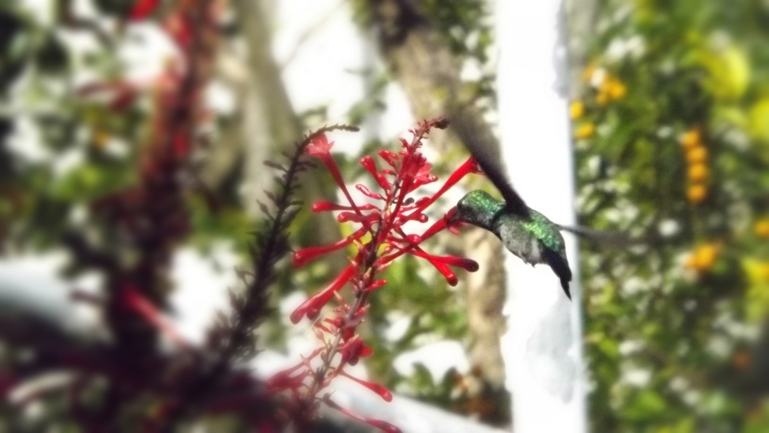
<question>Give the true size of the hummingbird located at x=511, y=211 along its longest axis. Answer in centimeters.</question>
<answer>9.6 cm</answer>
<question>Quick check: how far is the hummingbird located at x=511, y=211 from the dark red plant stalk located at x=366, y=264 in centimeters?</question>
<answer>16.0 cm</answer>
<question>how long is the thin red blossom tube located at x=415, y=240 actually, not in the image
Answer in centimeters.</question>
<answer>3.4 cm</answer>
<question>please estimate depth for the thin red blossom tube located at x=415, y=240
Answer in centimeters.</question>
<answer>42.5 cm</answer>
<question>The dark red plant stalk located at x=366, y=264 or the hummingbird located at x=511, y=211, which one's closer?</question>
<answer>the dark red plant stalk</answer>
